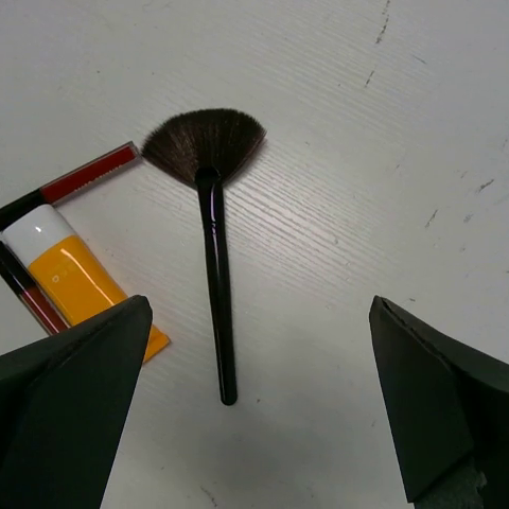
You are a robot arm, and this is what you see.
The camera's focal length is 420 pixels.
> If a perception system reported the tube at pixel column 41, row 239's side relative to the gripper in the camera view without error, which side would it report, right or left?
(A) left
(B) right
A
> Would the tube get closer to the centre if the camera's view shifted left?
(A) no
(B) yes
B
